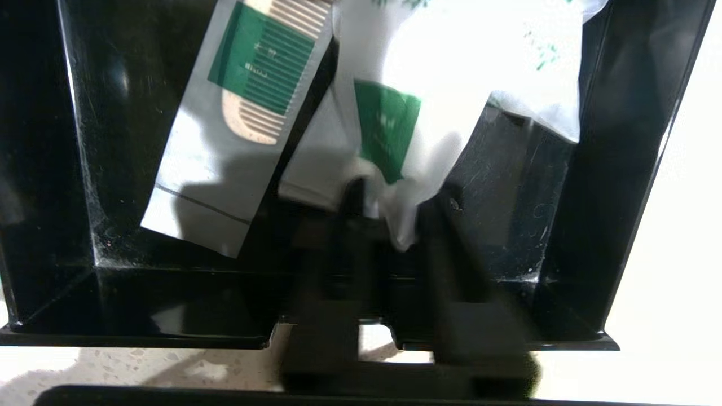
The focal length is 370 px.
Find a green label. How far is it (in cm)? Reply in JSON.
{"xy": [390, 107], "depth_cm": 11.4}
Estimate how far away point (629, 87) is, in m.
0.132
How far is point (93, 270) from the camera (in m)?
0.147
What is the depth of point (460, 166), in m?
0.154
